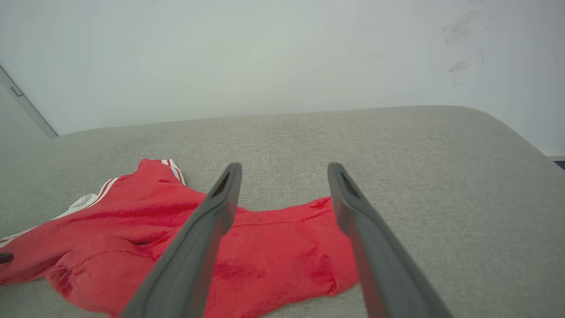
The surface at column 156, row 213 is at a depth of 23.5 cm.
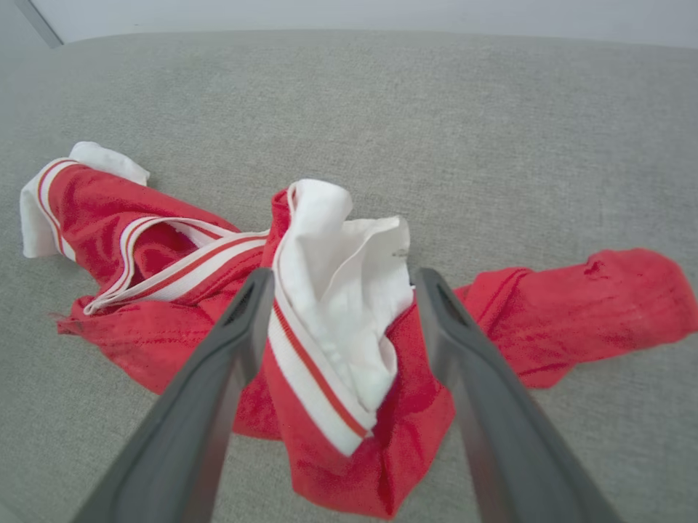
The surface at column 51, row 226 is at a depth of 22.5 cm.
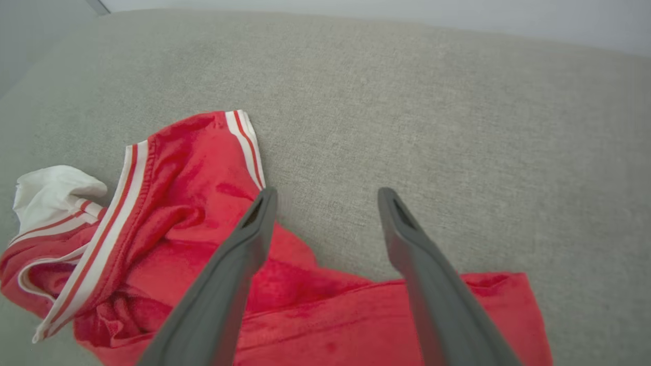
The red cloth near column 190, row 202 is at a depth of 19.3 cm.
